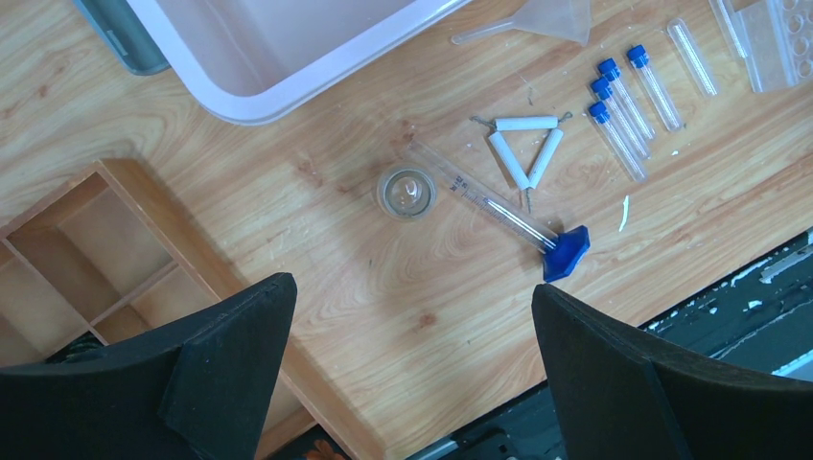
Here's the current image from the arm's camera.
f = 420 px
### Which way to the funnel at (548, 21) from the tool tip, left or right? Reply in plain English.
Horizontally, the funnel at (548, 21) is offset from the gripper to the right.

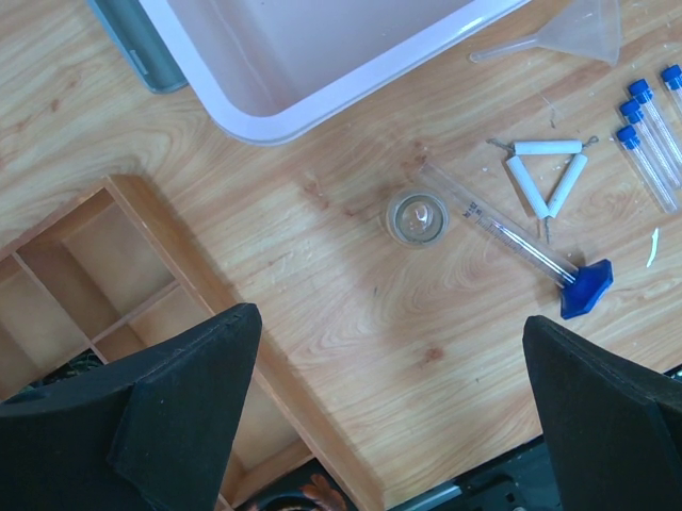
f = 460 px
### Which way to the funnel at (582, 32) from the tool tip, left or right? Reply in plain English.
Horizontally, the funnel at (582, 32) is offset from the gripper to the right.

